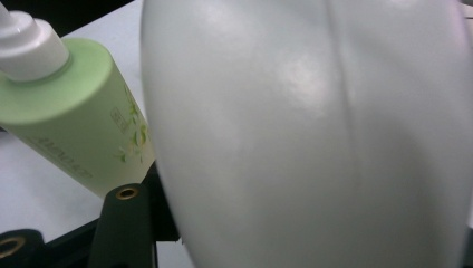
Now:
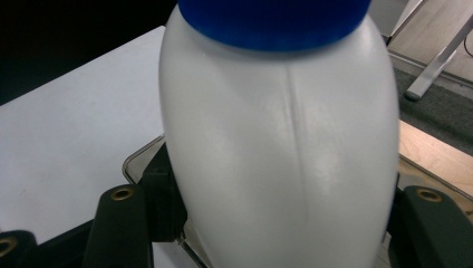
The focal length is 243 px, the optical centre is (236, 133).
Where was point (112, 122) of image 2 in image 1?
[129, 47]
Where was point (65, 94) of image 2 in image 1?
[93, 34]
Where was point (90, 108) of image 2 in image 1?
[113, 41]
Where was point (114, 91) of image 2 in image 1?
[127, 30]
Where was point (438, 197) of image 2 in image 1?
on the gripper
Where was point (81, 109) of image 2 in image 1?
[107, 42]
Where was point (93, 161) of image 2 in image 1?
[121, 67]
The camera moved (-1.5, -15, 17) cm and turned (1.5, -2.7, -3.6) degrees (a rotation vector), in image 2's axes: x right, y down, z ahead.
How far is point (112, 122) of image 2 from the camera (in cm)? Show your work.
In image 1: (129, 47)
Lens distortion: small
With the camera's turn undone = (129, 47) rotated by (-1.5, 2.7, 3.6) degrees = (149, 50)
Parallax in y = 50 - 122 = -72 px
Pixels from centre = 50 - 133 = -83 px
Depth = (focal length * move down - pixels from centre * move ahead) / parallax = (243 * (-15) - (-83) * 17) / (-72) = (-3645 - (-1411)) / (-72) = -2234 / (-72) = 31.0 cm
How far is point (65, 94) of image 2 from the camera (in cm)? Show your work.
In image 1: (93, 34)
Lens distortion: small
With the camera's turn undone = (93, 34) rotated by (-1.5, 2.7, 3.6) degrees = (115, 36)
Parallax in y = 36 - 94 = -58 px
Pixels from centre = 36 - 133 = -97 px
Depth = (focal length * move down - pixels from centre * move ahead) / parallax = (243 * (-15) - (-97) * 17) / (-58) = (-3645 - (-1649)) / (-58) = -1996 / (-58) = 34.4 cm
